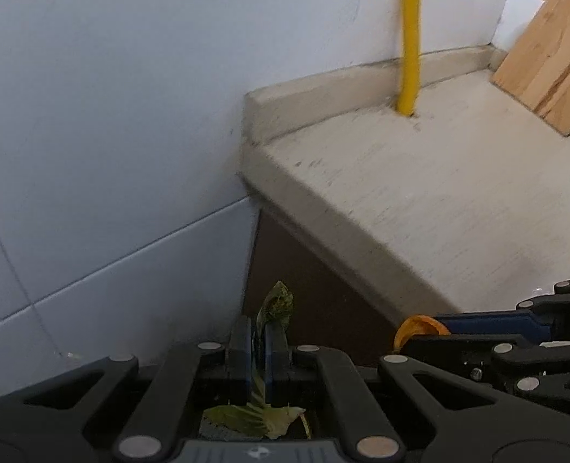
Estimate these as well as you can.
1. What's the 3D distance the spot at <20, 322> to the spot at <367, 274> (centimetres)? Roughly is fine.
27 centimeters
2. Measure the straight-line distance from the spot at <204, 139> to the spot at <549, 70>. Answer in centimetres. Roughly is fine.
52 centimeters
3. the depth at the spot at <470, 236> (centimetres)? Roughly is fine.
29 centimeters
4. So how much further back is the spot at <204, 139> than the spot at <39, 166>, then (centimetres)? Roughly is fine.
9 centimeters
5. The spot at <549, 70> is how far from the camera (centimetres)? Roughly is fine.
48 centimeters
